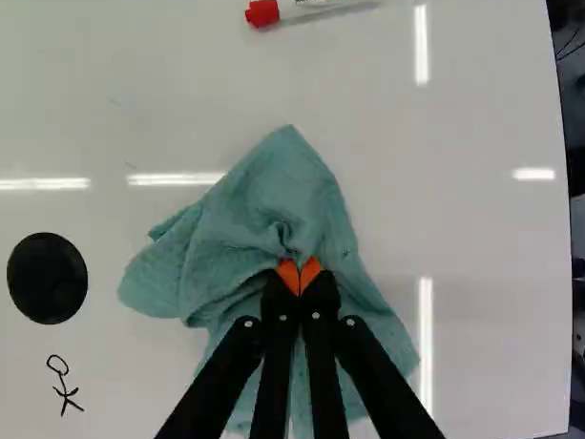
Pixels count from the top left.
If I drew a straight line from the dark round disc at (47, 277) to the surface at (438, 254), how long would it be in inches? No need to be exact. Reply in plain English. The vector from the dark round disc at (47, 277) to the surface at (438, 254) has a length of 15 in.
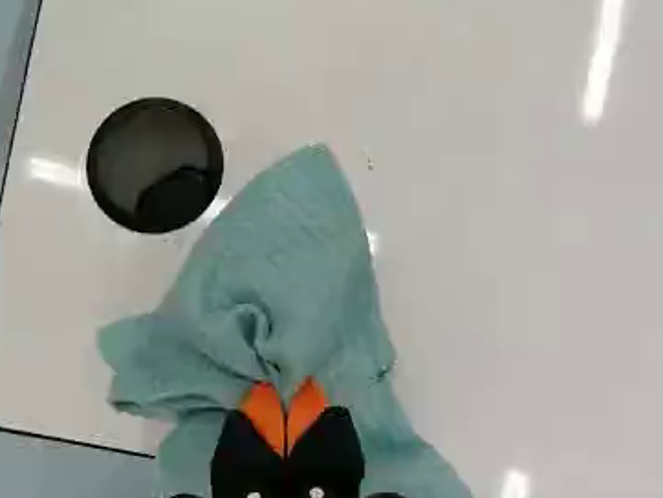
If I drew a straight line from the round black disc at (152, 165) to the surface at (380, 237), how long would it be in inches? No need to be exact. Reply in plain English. The vector from the round black disc at (152, 165) to the surface at (380, 237) has a length of 6 in.
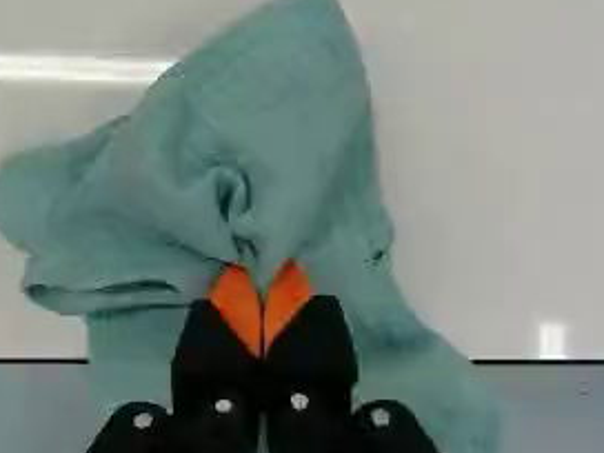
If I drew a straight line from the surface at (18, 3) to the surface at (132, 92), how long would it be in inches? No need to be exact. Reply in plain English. The vector from the surface at (18, 3) to the surface at (132, 92) has a length of 3 in.
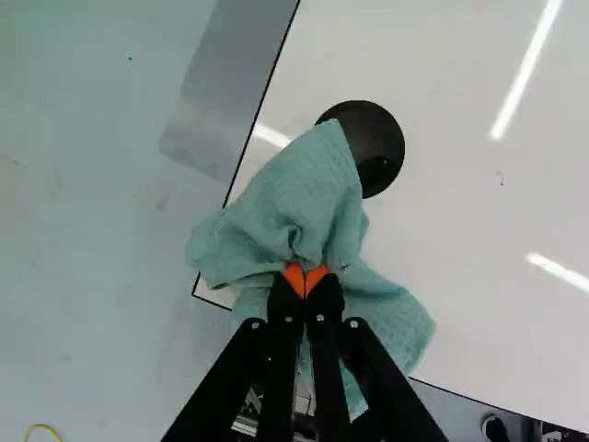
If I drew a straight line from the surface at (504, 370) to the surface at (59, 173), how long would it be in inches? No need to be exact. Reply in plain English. The vector from the surface at (504, 370) to the surface at (59, 173) has a length of 62 in.
